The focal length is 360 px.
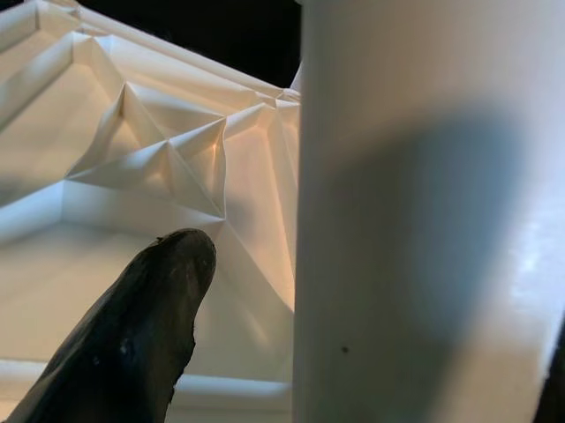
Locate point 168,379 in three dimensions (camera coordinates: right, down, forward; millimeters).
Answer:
(-23, 35, 71)

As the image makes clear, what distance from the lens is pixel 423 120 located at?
0.061 metres

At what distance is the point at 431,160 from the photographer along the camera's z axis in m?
0.060

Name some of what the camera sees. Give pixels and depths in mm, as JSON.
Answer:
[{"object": "leg", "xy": [415, 220], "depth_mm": 61}]

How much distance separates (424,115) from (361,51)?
18 millimetres

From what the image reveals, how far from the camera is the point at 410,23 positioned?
0.198 feet

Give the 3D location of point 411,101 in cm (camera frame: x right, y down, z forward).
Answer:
(2.3, -1.8, 6.2)

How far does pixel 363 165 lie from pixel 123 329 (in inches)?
2.01

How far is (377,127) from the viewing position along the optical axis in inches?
2.59

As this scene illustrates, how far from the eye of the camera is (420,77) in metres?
0.061

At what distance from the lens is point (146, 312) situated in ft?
0.213

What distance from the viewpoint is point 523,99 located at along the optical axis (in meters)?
0.054

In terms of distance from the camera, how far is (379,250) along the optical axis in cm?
6.2

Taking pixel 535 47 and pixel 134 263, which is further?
pixel 134 263

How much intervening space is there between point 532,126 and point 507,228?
0.055 feet
